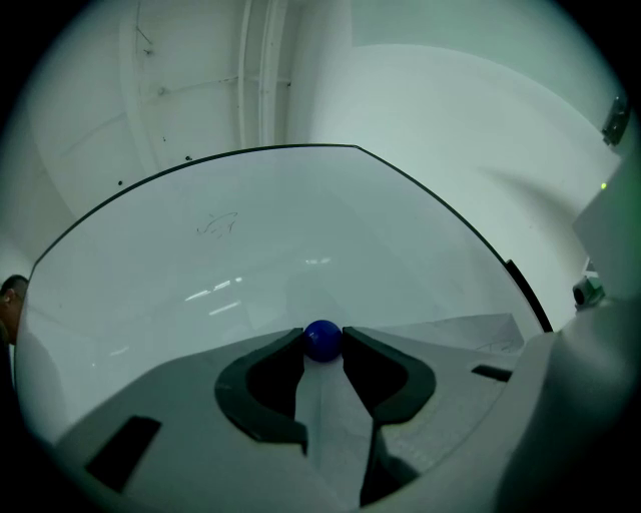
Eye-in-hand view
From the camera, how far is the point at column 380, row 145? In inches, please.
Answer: The depth is 32.5 in.
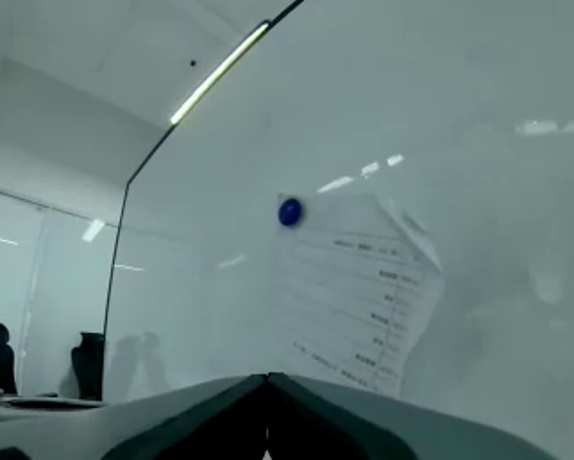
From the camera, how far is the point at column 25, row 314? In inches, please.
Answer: The depth is 70.4 in.
